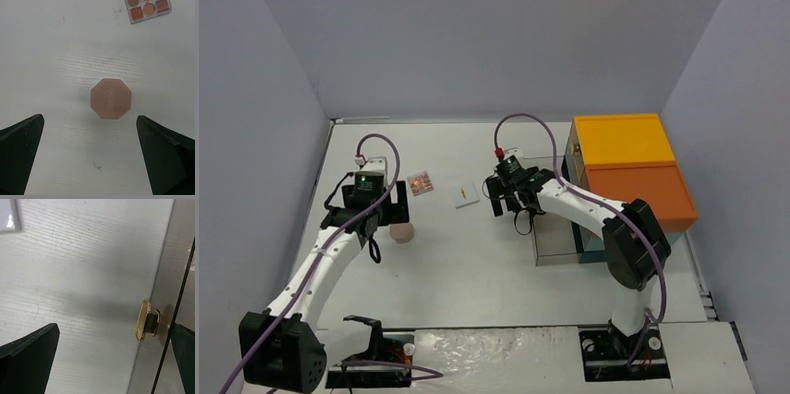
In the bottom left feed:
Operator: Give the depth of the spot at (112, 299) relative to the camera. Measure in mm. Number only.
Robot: 209
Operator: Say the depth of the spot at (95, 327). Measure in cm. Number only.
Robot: 21.6
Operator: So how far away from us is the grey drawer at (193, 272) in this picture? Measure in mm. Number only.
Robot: 201
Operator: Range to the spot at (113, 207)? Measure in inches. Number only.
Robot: 7.5
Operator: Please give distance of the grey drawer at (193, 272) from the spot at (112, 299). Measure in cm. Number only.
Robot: 9.4
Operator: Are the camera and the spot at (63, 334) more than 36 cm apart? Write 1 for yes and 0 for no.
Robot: 0
